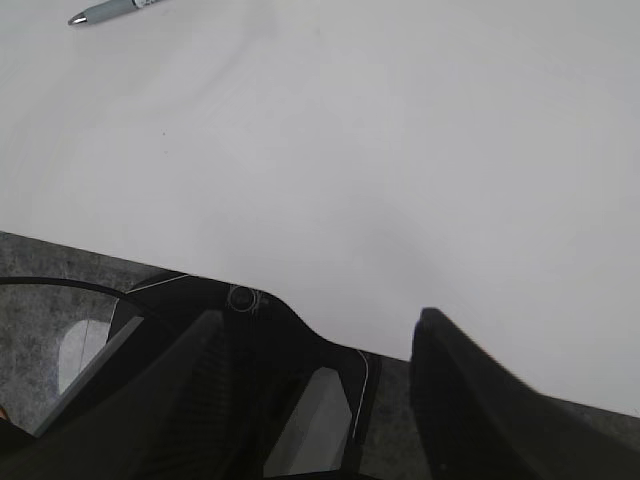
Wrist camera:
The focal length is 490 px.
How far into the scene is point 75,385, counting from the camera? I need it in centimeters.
67.0 centimeters
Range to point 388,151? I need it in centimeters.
34.5 centimeters
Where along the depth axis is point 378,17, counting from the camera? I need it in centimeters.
35.0 centimeters
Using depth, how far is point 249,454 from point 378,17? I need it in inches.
22.7 inches
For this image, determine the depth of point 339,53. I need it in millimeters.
353 millimeters
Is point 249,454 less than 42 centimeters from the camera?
no
